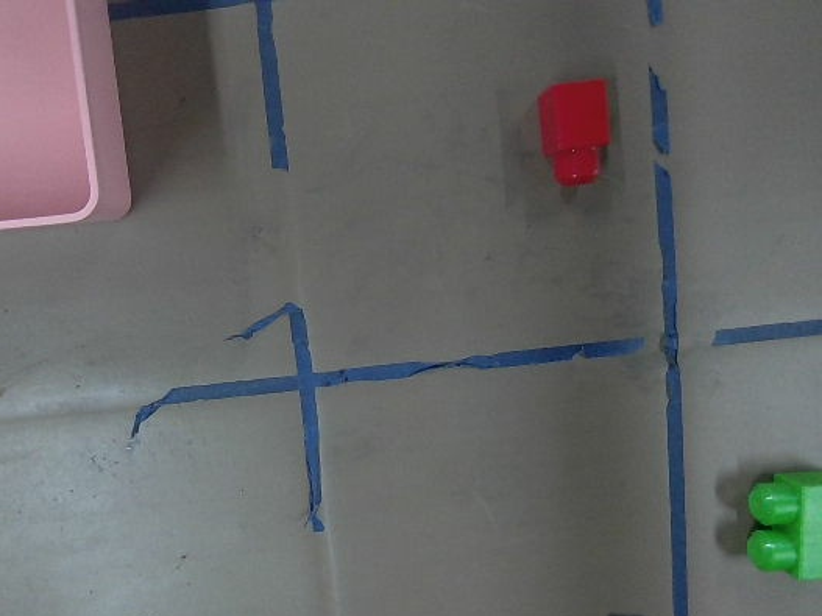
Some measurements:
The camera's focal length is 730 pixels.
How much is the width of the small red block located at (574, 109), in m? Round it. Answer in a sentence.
The real-world width of the small red block located at (574, 109) is close to 0.04 m.
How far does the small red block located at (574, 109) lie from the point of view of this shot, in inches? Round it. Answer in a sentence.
The small red block located at (574, 109) appears at a camera distance of 16 in.
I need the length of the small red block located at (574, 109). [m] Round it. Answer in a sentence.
The longest side of the small red block located at (574, 109) is approximately 0.06 m.
